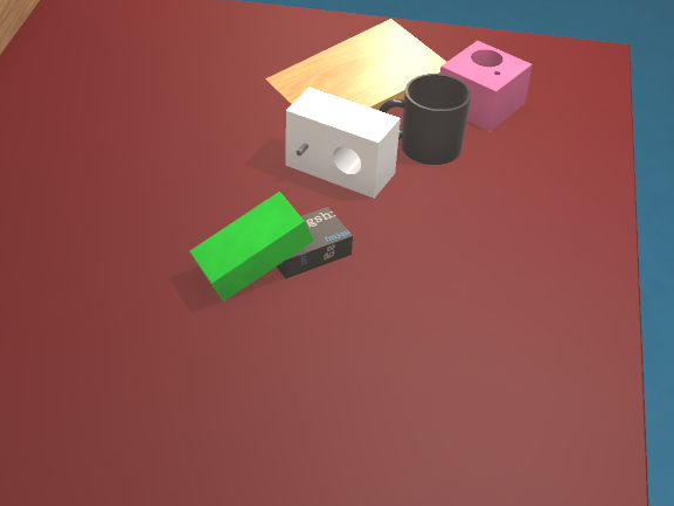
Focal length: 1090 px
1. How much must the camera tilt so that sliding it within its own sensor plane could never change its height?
Roughly 47 deg
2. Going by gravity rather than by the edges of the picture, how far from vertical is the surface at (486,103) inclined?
Roughly 0 deg
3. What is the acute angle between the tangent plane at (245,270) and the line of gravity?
Roughly 0 deg
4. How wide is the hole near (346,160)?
Roughly 4 cm
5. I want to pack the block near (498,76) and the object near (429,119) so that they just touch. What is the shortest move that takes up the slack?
Roughly 4 cm
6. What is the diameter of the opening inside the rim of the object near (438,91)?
Roughly 7 cm
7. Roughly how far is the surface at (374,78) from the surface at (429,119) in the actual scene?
Roughly 18 cm
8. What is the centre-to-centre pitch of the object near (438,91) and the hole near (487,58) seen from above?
Roughly 13 cm
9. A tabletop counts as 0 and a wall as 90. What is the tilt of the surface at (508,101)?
Roughly 90 deg
